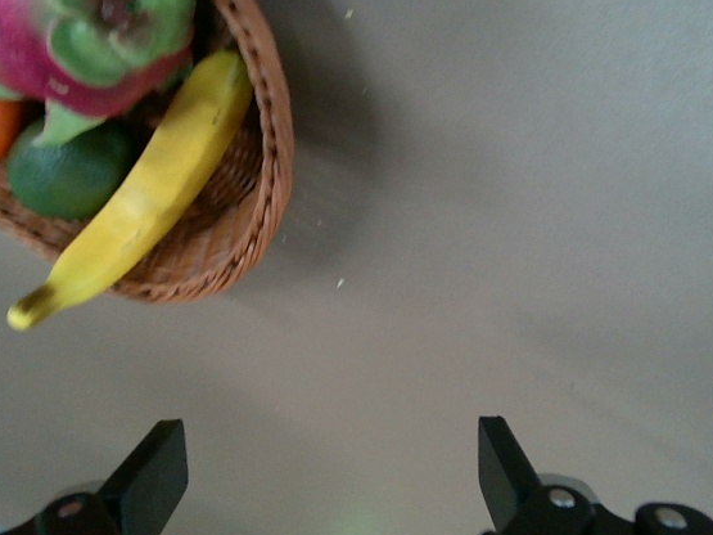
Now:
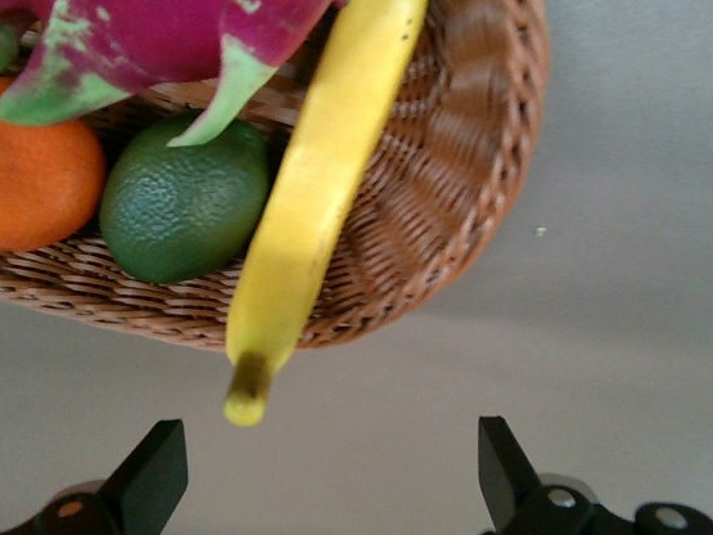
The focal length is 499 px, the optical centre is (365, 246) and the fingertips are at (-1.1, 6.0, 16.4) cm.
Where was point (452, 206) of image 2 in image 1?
[233, 241]
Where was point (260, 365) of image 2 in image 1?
[48, 295]
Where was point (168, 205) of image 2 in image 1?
[41, 171]
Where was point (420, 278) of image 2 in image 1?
[196, 280]
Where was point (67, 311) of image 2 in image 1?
out of view
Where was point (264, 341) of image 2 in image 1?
[63, 282]
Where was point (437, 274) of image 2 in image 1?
[209, 282]
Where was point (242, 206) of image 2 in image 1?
[97, 186]
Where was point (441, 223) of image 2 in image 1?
[228, 249]
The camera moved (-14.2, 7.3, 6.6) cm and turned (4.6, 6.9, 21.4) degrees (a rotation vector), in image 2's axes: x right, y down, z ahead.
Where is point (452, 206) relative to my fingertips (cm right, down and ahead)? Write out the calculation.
In image 1: (233, 241)
Lens distortion: small
Corrected for the turn = (233, 241) rotated by (-4.6, -6.9, -21.4) degrees = (182, 343)
Disparity in x = 182 − 452 = -270 px
Pixels from centre = 182 − 365 = -183 px
Depth = (focal length × move right − pixels from centre × move ahead) ÷ disparity = (499 × (-14.2) − (-183) × 6.6) ÷ (-270) = (-7085.8 − (-1207.8)) ÷ (-270) = -5878 ÷ (-270) = 21.8 cm
Right of the camera = (x − centre x) × depth ÷ focal length = (452 − 365) × 21.8 ÷ 499 = 3.8 cm
Down from the camera = (y − centre y) × depth ÷ focal length = (206 − 246) × 21.8 ÷ 499 = -1.7 cm
From the fingertips = (right, down, depth) − fingertips = (3.8, -1.7, 21.8) − (-1.1, 6.0, 16.4) = (4.9, -7.7, 5.4) cm
Would closing now pinch that exact spot? no
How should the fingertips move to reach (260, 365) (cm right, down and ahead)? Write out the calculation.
In image 1: (48, 295)
Lens distortion: small
Corrected for the turn = (48, 295) rotated by (-4.6, -6.9, -21.4) degrees = (3, 478)
Disparity in x = 3 − 260 = -257 px
Pixels from centre = 3 − 365 = -362 px
Depth = (focal length × move right − pixels from centre × move ahead) ÷ disparity = (499 × (-14.2) − (-362) × 6.6) ÷ (-257) = (-7085.8 − (-2389.2)) ÷ (-257) = -4696.6 ÷ (-257) = 18.3 cm
Right of the camera = (x − centre x) × depth ÷ focal length = (260 − 365) × 18.3 ÷ 499 = -3.9 cm
Down from the camera = (y − centre y) × depth ÷ focal length = (365 − 246) × 18.3 ÷ 499 = 4.4 cm
From the fingertips = (right, down, depth) − fingertips = (-3.9, 4.4, 18.3) − (-1.1, 6.0, 16.4) = (-2.8, -1.6, 1.9) cm
Would closing now pinch that exact spot? no
